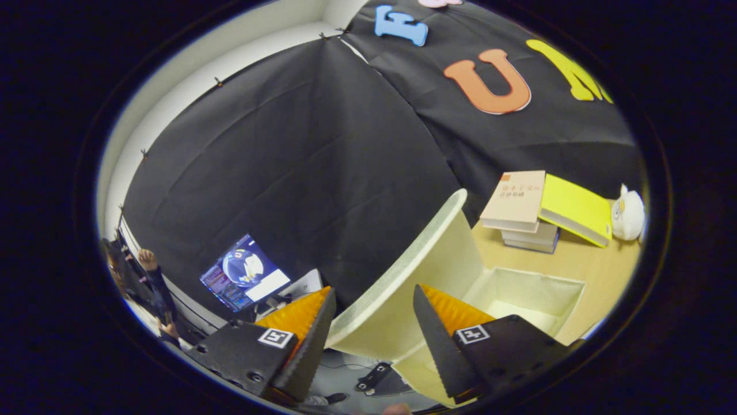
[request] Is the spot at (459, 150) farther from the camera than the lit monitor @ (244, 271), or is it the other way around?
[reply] The spot at (459, 150)
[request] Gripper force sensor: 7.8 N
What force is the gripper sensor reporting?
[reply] 7.8 N
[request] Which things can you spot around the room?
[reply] There are books, pale storage bins, a lit screen, a white figure, colourful wall letters, black cloth and a two-jawed gripper.
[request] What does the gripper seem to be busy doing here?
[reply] Handling a pale fabric bin
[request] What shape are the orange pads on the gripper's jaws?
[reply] Roughly triangular
